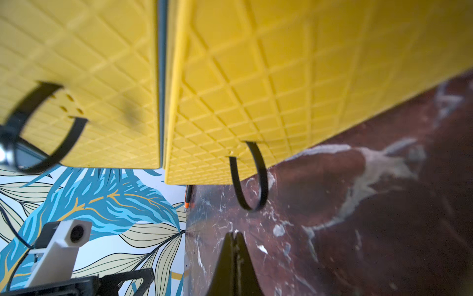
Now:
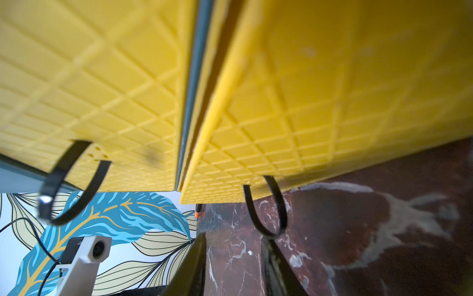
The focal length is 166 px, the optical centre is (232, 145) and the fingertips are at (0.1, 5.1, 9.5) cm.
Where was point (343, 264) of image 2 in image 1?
[321, 223]
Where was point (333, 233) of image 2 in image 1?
[313, 196]
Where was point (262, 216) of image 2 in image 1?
[248, 193]
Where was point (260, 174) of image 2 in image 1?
[242, 140]
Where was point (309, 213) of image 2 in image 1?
[292, 182]
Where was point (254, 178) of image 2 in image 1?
[237, 145]
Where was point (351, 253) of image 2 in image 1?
[330, 211]
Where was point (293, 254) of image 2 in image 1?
[277, 224]
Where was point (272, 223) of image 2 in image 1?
[258, 198]
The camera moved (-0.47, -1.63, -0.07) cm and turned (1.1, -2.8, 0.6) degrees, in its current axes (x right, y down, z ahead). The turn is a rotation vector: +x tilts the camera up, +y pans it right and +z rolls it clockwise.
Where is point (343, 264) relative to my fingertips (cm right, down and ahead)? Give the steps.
Match in image 1: (321, 223)
Lens distortion: small, but non-square pixels can throw off triangulation
Depth ≈ 8.1 cm
Right of the camera ≈ 5.4 cm
Down from the camera ≈ 5.4 cm
From the fingertips = (right, down, depth) − fingertips = (5.4, 5.4, 8.1) − (0.1, 5.1, 9.5) = (5.3, 0.3, -1.4) cm
Between the fingers? no
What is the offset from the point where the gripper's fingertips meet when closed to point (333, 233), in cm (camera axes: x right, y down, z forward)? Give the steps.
Match in image 1: (313, 196)
Lens distortion: small
Without the rotation = (313, 196) rotated by (-1.1, 2.8, -0.6) degrees = (324, 200)
Shift in y = 200 − 233 = -33 px
Pixels from centre = 200 − 145 = 55 px
Depth = (focal length × move down − pixels from centre × move ahead) ÷ shift = (166 × (-1.63) − 55 × (-0.07)) ÷ (-33) = (-270.58 − (-3.85)) ÷ (-33) = -266.73 ÷ (-33) = 8.1 cm
Right of the camera ≈ 4.9 cm
Down from the camera ≈ 4.0 cm
From the fingertips = (right, down, depth) − fingertips = (4.9, 4.0, 8.1) − (0.1, 5.1, 9.5) = (4.8, -1.1, -1.4) cm
Between the fingers? maybe
